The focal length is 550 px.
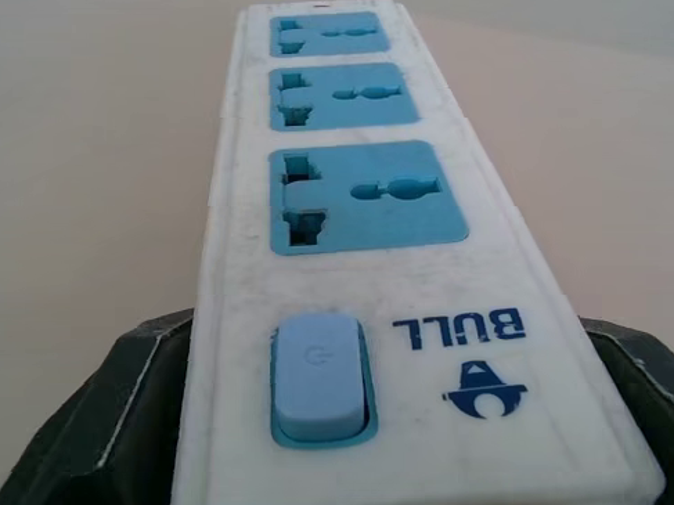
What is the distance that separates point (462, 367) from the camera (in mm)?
67

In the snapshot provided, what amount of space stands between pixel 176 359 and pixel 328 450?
27 millimetres

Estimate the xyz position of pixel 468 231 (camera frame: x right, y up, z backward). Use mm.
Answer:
(20, 3, -85)

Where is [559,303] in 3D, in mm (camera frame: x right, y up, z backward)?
(30, -7, -75)

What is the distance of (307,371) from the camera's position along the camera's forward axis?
6.3 centimetres

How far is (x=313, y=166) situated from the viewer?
0.332ft

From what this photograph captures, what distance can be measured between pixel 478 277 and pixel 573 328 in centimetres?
1.4

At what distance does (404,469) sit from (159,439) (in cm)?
3.1

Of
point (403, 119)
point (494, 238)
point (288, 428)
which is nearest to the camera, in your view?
point (288, 428)

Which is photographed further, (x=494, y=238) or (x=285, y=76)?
(x=285, y=76)

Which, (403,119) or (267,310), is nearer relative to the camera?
(267,310)

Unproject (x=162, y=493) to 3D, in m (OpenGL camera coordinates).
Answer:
(-0.022, -0.030, -0.067)

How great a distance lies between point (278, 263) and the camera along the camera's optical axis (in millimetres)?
80

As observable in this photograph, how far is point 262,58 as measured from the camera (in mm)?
140

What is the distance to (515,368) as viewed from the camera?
6.7 centimetres

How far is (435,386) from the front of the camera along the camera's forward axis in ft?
0.213

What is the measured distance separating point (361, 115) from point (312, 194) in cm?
3.0

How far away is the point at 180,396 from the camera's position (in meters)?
0.074

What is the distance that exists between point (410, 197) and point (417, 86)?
0.039 metres

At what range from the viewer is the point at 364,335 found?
7.0 centimetres

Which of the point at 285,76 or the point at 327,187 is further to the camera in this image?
the point at 285,76

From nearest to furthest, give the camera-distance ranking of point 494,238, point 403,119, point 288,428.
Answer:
point 288,428 < point 494,238 < point 403,119
